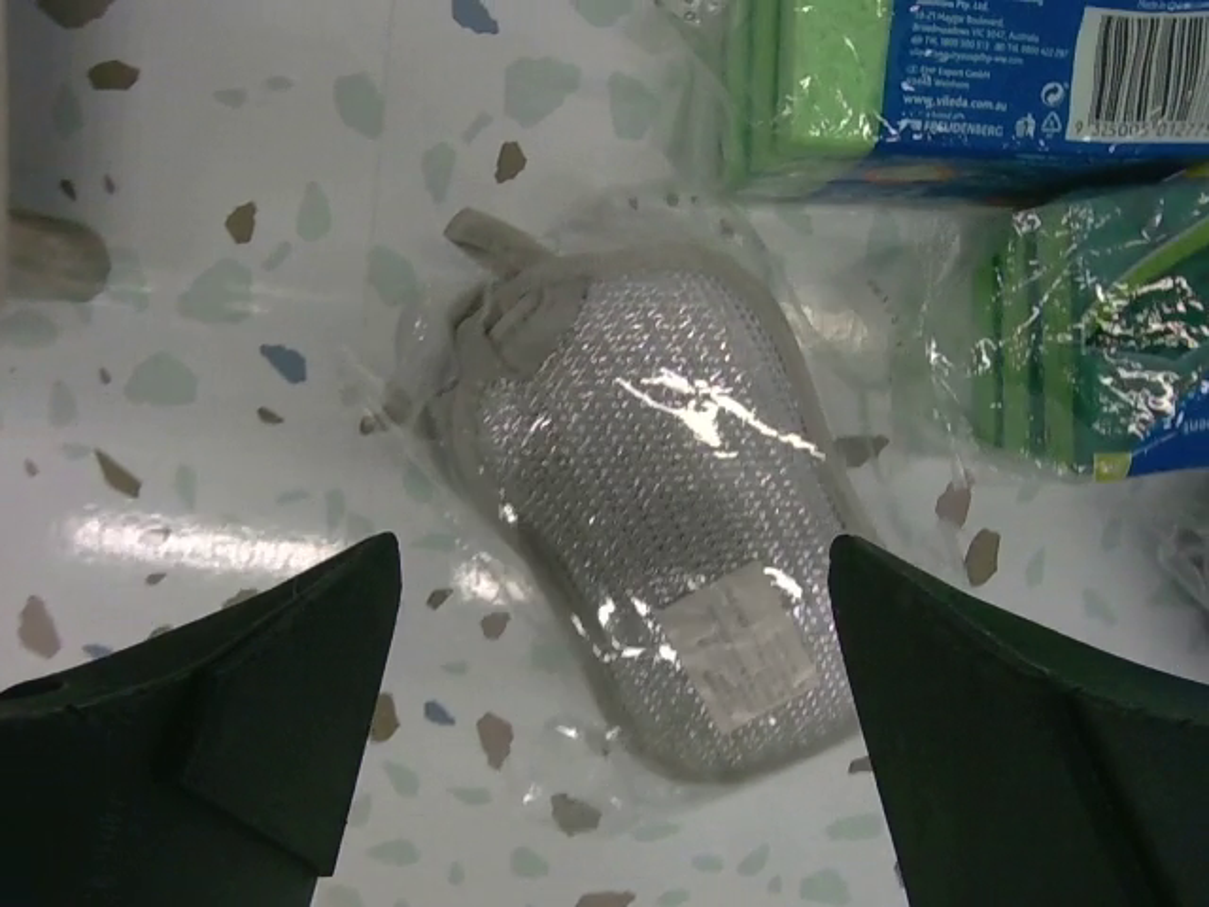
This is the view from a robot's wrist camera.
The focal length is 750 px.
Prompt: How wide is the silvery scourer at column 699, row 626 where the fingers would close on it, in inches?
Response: 3.3 in

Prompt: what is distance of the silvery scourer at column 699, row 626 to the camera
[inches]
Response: 7.5 in

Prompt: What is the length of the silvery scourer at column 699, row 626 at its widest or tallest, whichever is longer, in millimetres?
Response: 155 mm

